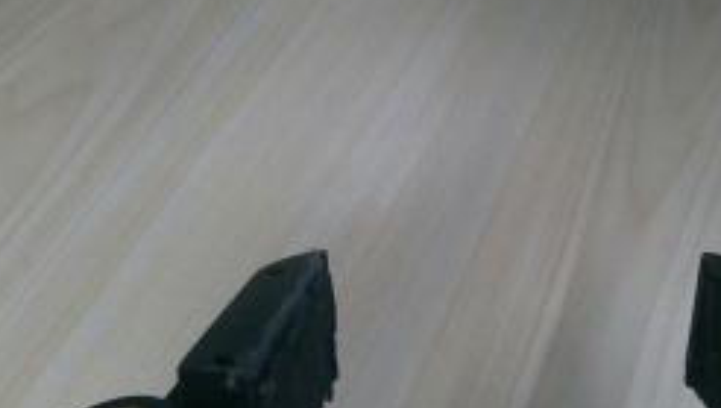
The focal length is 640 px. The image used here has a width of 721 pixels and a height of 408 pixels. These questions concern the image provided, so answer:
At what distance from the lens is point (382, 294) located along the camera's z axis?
159mm

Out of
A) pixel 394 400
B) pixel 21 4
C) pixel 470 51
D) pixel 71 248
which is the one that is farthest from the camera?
pixel 21 4

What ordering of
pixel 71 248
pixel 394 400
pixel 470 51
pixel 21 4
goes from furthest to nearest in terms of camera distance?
1. pixel 21 4
2. pixel 470 51
3. pixel 71 248
4. pixel 394 400

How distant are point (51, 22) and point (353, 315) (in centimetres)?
15.0

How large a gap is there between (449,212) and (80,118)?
11.5 centimetres

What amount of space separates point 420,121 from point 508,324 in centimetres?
6.7

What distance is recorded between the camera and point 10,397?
0.521 ft

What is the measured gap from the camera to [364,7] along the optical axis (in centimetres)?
21.6

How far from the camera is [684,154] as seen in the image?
169 millimetres

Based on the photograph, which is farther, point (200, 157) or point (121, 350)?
point (200, 157)

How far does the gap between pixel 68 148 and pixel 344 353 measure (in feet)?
0.344

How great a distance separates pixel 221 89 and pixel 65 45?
2.24 inches

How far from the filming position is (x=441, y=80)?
0.195 m

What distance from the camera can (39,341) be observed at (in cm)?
16.6

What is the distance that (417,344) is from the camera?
151 millimetres

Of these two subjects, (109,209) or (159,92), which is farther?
(159,92)

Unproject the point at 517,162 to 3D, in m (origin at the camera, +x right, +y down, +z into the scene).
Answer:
(0.044, -0.011, 0.175)

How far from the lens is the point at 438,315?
0.505 ft

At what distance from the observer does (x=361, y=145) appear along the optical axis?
7.30 inches

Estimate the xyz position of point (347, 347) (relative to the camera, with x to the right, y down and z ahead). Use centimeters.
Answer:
(-0.3, 3.5, 15.3)

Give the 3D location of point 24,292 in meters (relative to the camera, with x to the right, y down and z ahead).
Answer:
(-0.084, 0.023, 0.174)

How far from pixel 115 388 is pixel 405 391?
68 mm

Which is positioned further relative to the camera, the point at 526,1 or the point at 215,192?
the point at 526,1
